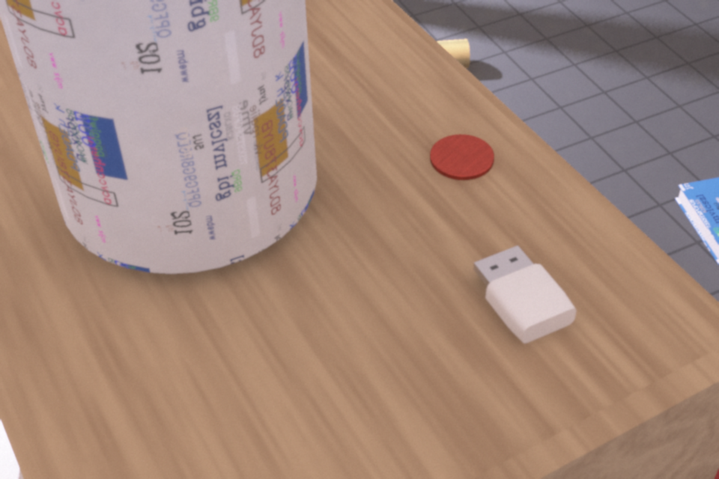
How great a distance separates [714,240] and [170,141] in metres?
0.658

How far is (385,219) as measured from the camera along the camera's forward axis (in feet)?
0.997

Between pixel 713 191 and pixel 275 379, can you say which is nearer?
pixel 275 379

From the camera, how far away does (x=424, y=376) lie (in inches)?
10.40

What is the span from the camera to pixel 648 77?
987mm

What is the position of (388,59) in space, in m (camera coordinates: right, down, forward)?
(0.010, -0.062, 0.358)

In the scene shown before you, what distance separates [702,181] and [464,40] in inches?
10.45

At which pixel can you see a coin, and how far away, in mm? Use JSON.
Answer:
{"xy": [462, 157], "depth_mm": 319}

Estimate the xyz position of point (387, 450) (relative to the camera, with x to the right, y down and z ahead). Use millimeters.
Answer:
(7, 50, 249)

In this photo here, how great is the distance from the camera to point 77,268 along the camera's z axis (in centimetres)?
29.3

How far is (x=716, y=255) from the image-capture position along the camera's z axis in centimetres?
82.3

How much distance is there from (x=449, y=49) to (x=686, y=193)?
26.5 cm

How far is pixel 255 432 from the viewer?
0.253m

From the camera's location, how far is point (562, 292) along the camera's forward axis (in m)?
0.274

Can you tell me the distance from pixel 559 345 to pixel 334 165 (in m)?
0.093

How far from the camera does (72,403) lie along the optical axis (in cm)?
26.0

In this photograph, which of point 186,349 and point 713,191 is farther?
point 713,191
